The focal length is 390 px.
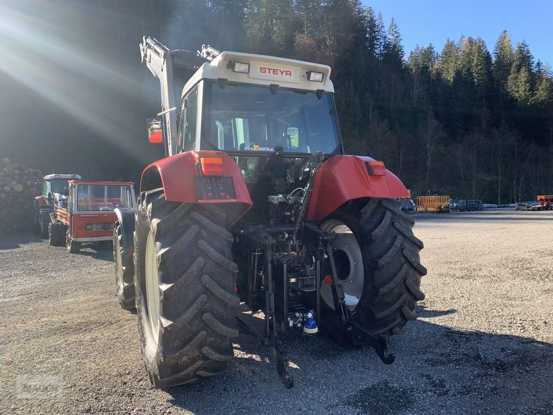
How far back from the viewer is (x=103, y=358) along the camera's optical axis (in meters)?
3.51

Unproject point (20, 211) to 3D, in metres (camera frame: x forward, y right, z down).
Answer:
(16.84, -11.22, 0.17)

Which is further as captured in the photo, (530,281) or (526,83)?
(526,83)

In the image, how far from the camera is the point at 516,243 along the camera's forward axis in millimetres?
10008

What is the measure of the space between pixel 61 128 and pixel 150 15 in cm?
843

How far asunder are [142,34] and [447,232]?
19763 mm

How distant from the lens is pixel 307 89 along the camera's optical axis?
147 inches

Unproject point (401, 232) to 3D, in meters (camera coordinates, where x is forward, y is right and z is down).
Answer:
(3.31, 1.07, 0.22)

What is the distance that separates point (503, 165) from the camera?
144ft

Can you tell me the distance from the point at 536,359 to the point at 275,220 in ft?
8.28

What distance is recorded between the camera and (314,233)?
11.2 ft

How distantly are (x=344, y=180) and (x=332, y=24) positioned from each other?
1667 inches

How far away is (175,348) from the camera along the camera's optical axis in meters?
2.52

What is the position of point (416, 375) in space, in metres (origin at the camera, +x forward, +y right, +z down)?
(3.07, 1.12, 1.34)

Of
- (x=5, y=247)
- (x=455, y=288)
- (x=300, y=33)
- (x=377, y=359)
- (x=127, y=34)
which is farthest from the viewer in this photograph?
(x=300, y=33)

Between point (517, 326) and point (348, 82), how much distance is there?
4422 centimetres

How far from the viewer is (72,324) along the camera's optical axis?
4.46 m

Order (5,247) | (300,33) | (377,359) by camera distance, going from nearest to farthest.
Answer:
(377,359), (5,247), (300,33)

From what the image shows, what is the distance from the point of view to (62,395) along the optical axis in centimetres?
288

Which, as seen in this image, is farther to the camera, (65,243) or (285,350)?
(65,243)

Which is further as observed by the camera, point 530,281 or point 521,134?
point 521,134

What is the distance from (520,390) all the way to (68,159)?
23.5 m

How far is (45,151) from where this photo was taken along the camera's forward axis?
21.2m
